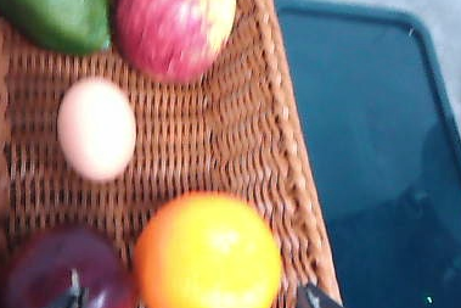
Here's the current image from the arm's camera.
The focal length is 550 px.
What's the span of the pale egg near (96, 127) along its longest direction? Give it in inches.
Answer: 2.4 in
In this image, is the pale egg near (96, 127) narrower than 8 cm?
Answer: Yep
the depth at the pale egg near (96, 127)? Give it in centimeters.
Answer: 29.8 cm
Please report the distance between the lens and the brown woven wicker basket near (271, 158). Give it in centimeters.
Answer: 32.9 cm
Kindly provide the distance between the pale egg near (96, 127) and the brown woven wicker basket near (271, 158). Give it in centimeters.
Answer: 10.5 cm
